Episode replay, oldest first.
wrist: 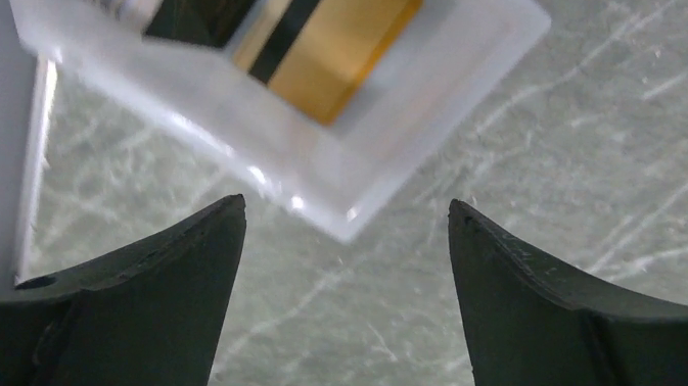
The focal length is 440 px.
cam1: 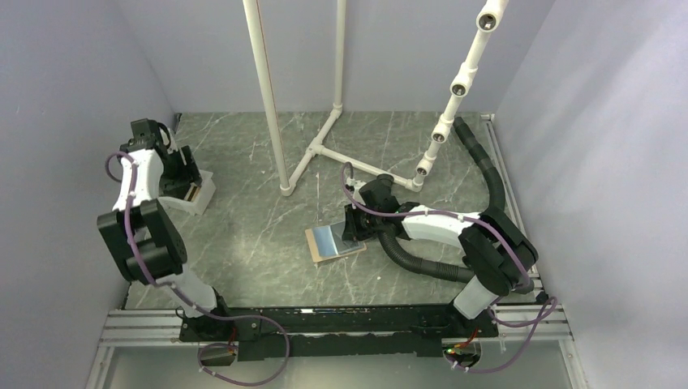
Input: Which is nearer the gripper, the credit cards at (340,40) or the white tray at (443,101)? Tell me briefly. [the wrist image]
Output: Closest is the white tray.
